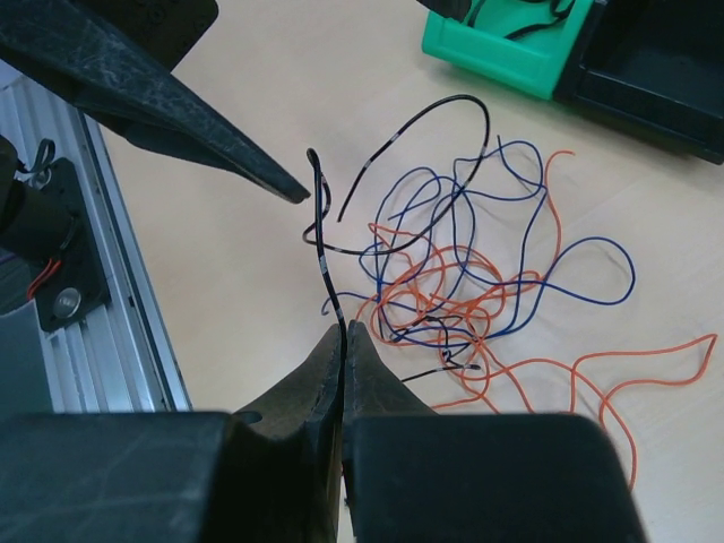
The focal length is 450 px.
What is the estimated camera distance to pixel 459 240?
0.339 metres

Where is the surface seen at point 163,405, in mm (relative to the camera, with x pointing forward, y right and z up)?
(354, -160, -105)

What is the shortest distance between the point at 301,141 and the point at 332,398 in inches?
14.40

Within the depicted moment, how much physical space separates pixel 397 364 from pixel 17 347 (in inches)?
14.62

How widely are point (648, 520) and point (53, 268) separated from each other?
0.514 m

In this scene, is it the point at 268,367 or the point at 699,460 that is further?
the point at 268,367

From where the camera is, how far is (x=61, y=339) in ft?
1.335

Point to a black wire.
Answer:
[319,240]

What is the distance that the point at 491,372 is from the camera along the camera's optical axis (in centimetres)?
29.9

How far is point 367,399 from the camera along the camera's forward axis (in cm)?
8.2

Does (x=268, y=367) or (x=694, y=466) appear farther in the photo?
(x=268, y=367)

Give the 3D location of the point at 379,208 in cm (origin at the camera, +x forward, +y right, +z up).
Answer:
(36.6, 1.3, 5.4)

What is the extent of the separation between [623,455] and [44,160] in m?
0.606

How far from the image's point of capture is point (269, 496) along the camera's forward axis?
0.045 meters

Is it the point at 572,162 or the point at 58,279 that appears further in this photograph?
the point at 58,279

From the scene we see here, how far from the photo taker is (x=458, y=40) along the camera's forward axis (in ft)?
1.176

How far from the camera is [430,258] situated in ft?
1.115

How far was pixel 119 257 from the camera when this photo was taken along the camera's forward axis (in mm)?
422
